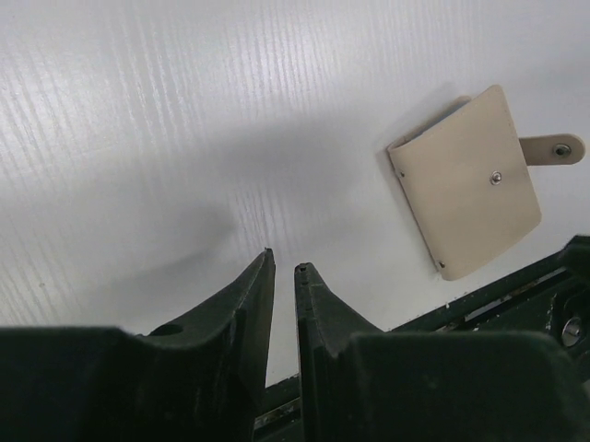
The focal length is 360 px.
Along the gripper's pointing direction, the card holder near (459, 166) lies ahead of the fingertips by eighty-seven millimetres.
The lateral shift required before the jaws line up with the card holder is one hundred six millimetres right.
